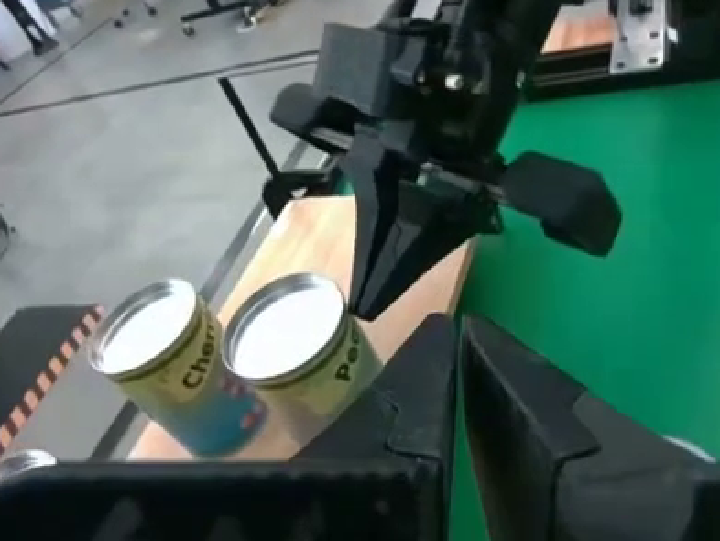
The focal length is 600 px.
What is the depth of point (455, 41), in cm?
25.0
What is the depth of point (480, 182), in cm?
27.0
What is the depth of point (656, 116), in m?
0.546
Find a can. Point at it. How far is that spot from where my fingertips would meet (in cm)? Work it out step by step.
Where the fingertips would meet: pixel (457, 338), depth ≈ 11.0 cm
Can: pixel (154, 340), depth ≈ 32.6 cm
Forward = object depth - fingertip depth = 32.6 - 11.0 = 21.6 cm
Right of the fingertips ≈ -14.7 cm
Down from the fingertips ≈ 3.9 cm
Total distance = √(forward² + right² + down²) = √(21.6² + (-14.7)² + 3.9²) = 26.4 cm
